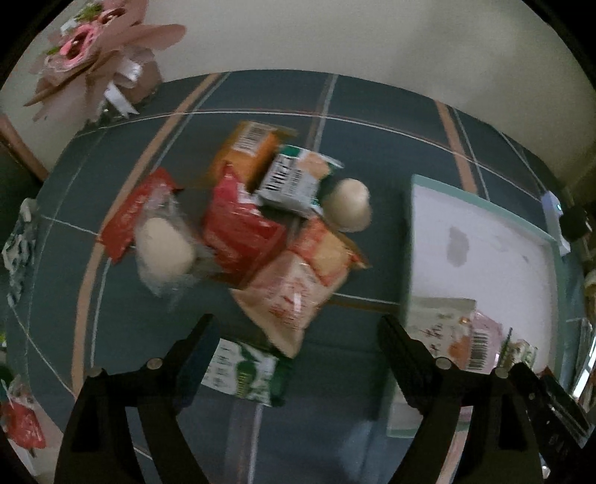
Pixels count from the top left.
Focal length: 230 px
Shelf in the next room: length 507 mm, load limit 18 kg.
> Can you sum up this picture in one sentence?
A robot's or hand-held gripper's dark jaws reach over a table with a dark blue checked cloth, where colourful snack packets lie beside a white tray.
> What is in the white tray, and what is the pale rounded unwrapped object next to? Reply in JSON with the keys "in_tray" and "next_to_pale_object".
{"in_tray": "a few packets", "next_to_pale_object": "a white and grey packet with a barcode"}
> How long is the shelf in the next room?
507 mm
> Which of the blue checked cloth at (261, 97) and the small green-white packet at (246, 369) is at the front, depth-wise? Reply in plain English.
Between the blue checked cloth at (261, 97) and the small green-white packet at (246, 369), the lens is nearest to the small green-white packet.
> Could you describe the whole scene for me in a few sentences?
Seen from above, a table with a dark blue checked covering holds a loose group of packaged snacks in red, orange, white and green, along with a small pale rounded object. A white tray with a light green rim sits on the right with a few packets in it, and a pink wrapped bouquet is at the upper left. Black gripper jaws come in from the bottom edge.
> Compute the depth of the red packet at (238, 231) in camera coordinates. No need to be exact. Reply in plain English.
The distance between the lens and the red packet at (238, 231) is 16 cm.
